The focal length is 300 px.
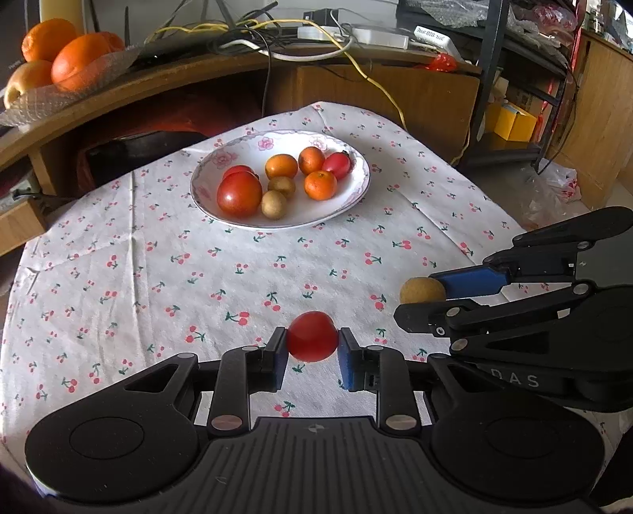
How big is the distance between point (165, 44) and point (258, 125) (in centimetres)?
24.2

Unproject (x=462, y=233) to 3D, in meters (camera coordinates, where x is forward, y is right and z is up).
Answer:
(0.278, 0.152, 0.035)

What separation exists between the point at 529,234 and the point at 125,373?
0.29m

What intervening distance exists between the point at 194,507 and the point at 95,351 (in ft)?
0.72

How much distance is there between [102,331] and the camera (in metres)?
0.20

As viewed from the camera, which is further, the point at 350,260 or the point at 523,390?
the point at 350,260

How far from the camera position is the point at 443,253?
0.853 ft

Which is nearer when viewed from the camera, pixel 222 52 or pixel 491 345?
pixel 491 345

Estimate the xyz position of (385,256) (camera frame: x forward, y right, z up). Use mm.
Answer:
(257, 62, 9)

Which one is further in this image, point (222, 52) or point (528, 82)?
point (528, 82)

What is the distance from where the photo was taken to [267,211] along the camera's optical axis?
0.854 ft

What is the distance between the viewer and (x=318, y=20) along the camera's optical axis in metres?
0.46

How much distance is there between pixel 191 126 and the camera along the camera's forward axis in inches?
14.79

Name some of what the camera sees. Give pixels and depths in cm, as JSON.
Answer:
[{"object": "white floral plate", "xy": [300, 209], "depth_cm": 28.4}, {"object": "small red tomato", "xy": [312, 336], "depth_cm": 14.2}, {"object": "kiwi", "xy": [421, 290], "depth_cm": 16.5}]

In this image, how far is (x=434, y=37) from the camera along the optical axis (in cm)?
50.1

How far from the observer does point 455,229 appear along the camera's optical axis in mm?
281

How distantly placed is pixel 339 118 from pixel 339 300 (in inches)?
12.09

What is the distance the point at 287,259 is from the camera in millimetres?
254
